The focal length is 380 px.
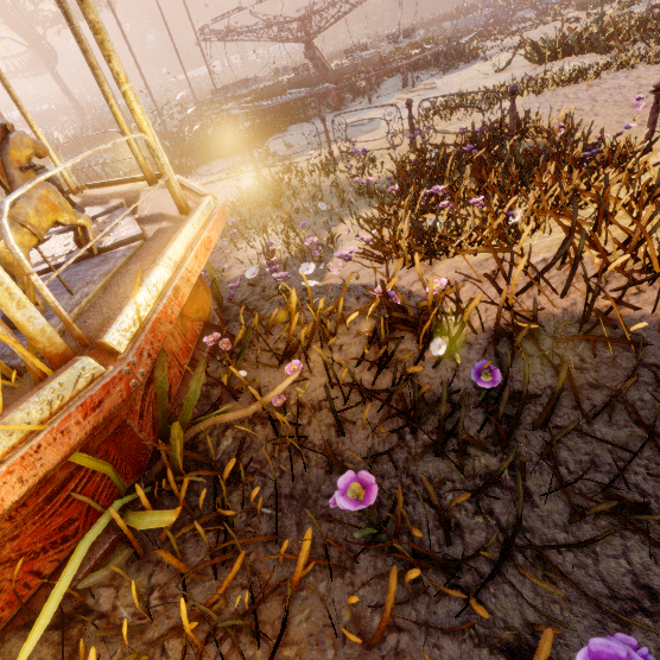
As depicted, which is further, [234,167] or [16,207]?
[234,167]

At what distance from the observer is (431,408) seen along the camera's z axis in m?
2.06

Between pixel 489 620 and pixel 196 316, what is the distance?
9.04 feet

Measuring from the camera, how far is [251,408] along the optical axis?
242cm

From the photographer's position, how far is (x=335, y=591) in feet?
5.53

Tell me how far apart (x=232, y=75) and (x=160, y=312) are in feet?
222

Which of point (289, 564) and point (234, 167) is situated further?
point (234, 167)

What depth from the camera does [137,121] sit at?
8.96 ft

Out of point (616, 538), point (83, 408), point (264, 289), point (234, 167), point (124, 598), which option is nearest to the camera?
point (83, 408)

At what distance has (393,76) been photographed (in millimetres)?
17748

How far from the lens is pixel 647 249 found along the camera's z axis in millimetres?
2556

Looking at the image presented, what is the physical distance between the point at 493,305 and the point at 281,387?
1.57 m

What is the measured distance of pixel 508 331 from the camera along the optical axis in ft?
7.98

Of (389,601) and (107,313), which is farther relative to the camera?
(107,313)

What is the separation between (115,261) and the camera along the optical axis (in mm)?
2870

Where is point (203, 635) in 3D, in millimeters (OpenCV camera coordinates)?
(-558, 1340, 1688)

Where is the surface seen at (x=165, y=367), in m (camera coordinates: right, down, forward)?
(-0.94, 0.21, 2.15)

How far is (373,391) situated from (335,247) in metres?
3.73

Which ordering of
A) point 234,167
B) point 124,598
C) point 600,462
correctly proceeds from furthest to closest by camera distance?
1. point 234,167
2. point 124,598
3. point 600,462

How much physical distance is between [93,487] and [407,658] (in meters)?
1.65

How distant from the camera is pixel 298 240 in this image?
6389 mm

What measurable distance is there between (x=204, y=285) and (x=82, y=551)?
8.01 feet

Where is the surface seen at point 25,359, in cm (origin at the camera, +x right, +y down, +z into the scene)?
(-122, 11, 149)
